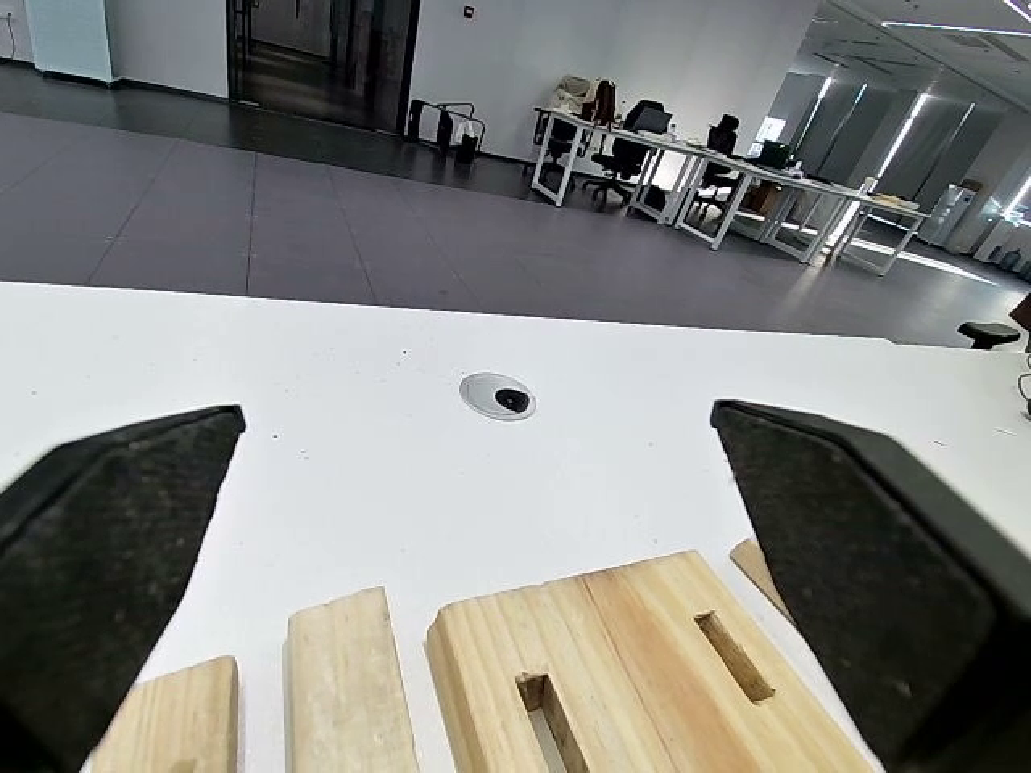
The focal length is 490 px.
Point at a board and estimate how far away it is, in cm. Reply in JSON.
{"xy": [650, 675], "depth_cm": 18.7}
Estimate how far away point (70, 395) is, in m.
0.27
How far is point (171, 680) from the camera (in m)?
0.15
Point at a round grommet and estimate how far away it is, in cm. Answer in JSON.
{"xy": [495, 395], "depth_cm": 37.5}
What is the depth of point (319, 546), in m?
0.23
